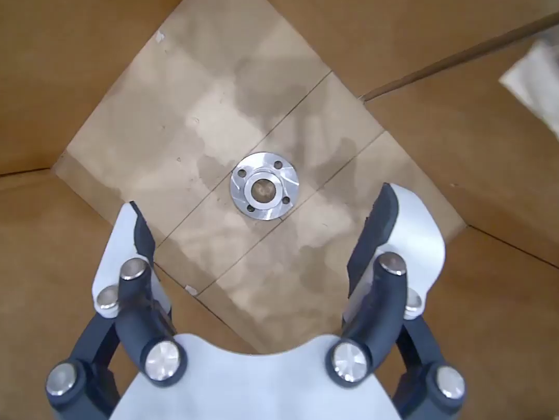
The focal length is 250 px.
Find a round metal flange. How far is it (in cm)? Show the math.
Position in the image: (264, 181)
Opposite edges: (230, 186), (298, 186)
Apparent size = 298 - 230 = 68 px
Physical size ~ 5.7 cm
Distance = focal length * physical size / apparent size = 250 * 5.7 / 68 = 21.0 cm
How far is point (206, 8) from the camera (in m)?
0.185
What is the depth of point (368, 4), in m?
0.107
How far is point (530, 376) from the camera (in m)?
0.118
